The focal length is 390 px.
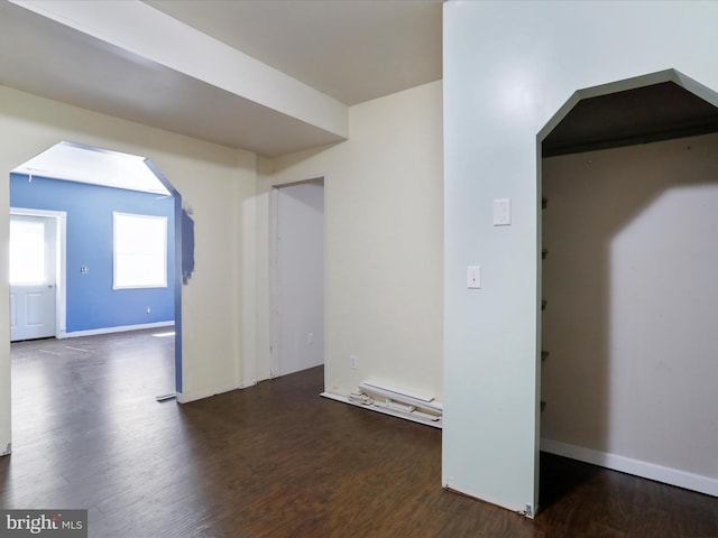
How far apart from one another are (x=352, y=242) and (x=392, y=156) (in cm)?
87

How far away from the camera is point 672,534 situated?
5.82 feet

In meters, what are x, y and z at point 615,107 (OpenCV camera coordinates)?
(1.33, -0.84, 1.99)

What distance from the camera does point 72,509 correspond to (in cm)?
199

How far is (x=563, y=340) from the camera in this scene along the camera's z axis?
2566 mm

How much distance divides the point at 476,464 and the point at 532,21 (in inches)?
89.4

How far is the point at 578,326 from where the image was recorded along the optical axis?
8.22ft

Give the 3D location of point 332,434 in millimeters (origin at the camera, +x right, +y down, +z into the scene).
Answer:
(-198, 1243, 2895)

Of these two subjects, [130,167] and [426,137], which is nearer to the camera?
[426,137]

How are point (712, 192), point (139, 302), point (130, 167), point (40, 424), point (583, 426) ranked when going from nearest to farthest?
1. point (712, 192)
2. point (583, 426)
3. point (40, 424)
4. point (130, 167)
5. point (139, 302)

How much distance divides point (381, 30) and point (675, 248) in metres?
2.19

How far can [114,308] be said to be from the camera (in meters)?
7.22

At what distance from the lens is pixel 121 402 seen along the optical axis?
3.55m

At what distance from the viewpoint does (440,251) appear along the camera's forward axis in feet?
10.2

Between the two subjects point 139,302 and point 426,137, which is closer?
point 426,137

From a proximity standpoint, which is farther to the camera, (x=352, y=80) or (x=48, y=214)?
(x=48, y=214)

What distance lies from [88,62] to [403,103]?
2245mm

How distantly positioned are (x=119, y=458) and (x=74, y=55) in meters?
2.47

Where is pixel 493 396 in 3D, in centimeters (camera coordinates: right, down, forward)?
(70, 66, 201)

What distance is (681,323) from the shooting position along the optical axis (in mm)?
2178

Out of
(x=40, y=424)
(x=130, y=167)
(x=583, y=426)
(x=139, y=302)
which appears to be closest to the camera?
(x=583, y=426)

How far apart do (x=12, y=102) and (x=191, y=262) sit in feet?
5.54

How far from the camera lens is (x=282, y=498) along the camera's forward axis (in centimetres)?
208
